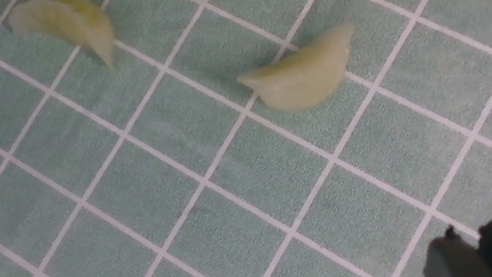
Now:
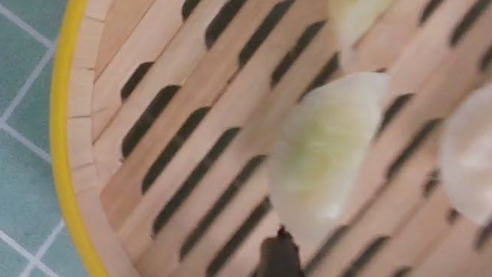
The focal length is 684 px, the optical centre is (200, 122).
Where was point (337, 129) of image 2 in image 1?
out of view
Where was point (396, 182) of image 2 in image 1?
out of view
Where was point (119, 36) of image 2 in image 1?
out of view
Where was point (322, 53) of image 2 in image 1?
out of view
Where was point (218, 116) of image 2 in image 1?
out of view
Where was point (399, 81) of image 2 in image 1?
out of view
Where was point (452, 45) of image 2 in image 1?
out of view
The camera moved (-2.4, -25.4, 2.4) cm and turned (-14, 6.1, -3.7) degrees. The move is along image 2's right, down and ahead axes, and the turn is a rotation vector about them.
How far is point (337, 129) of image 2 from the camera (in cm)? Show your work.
In image 1: out of view, so can't triangulate
Depth ≈ 25.9 cm
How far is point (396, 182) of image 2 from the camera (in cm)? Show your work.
In image 1: out of view, so can't triangulate
Depth ≈ 27.0 cm
